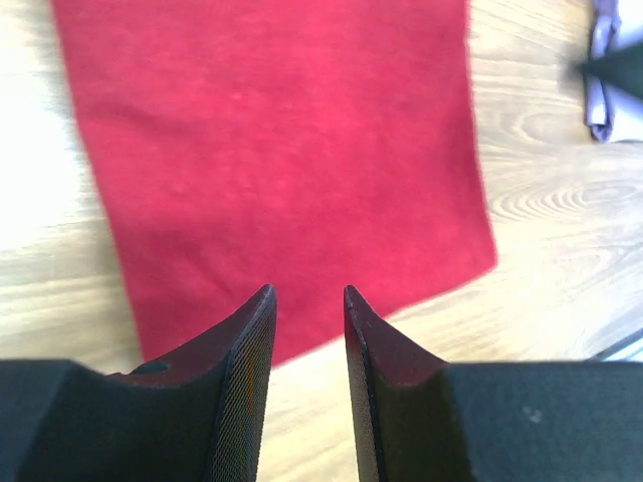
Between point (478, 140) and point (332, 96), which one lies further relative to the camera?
point (478, 140)

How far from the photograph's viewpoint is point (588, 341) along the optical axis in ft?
1.506

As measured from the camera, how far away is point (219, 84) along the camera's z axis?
198 millimetres

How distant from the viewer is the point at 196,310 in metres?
0.194

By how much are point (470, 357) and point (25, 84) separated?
339 millimetres

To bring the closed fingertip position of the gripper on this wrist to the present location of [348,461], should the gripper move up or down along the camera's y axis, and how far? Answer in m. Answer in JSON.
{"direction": "down", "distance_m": 0.126}

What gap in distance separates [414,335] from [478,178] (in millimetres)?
139

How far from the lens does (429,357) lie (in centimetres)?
8.0

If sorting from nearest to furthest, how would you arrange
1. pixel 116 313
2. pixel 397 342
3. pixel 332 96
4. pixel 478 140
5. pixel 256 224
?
pixel 397 342, pixel 116 313, pixel 256 224, pixel 332 96, pixel 478 140

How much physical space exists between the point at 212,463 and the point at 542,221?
0.395m

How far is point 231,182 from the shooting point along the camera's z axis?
0.204 meters

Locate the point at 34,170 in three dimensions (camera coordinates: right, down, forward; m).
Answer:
(-0.117, -0.031, 0.158)

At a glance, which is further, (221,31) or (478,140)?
(478,140)

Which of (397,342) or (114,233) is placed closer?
(397,342)

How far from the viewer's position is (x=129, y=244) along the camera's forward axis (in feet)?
0.584

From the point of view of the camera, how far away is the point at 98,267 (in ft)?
0.567

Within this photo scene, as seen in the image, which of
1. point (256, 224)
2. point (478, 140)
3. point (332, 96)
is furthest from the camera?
point (478, 140)

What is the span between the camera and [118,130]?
0.569 feet

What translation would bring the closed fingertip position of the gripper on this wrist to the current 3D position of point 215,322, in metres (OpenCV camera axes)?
(-0.049, 0.020, 0.051)

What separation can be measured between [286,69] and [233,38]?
32 mm

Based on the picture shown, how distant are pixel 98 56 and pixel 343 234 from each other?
15.4cm

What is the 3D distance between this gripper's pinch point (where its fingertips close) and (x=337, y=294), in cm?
9.8

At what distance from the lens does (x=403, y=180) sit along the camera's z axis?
273 millimetres

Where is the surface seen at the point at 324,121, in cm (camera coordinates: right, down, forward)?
(0.0, -7.4, 23.3)

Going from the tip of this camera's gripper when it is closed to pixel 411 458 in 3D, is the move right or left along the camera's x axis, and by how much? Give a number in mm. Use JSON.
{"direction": "right", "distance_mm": 17}

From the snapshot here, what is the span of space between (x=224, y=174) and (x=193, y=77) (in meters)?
0.048

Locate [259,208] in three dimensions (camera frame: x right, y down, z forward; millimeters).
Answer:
(-35, -20, 214)
